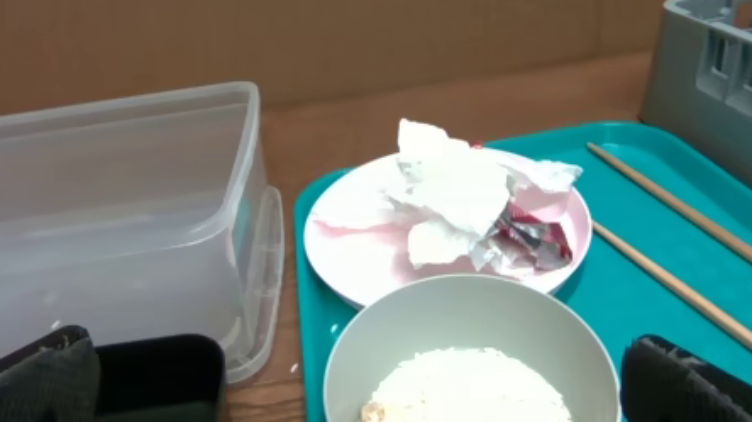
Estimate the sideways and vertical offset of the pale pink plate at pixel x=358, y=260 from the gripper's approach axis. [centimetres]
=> 0.2 centimetres left; 14.6 centimetres down
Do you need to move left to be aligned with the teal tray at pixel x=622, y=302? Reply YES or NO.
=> NO
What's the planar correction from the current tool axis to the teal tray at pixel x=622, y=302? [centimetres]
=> 14.8 centimetres right; 13.5 centimetres down
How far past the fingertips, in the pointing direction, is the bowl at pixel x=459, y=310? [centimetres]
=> 14.6 centimetres
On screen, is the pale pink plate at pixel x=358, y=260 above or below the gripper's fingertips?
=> above
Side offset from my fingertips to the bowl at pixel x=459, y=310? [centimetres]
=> 5.0 centimetres right
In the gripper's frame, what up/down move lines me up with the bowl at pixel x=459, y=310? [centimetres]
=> 11.7 centimetres down
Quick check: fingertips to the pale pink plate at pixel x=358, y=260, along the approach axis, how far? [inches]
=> 9.0 inches
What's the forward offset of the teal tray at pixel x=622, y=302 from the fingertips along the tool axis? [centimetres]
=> 17.3 centimetres
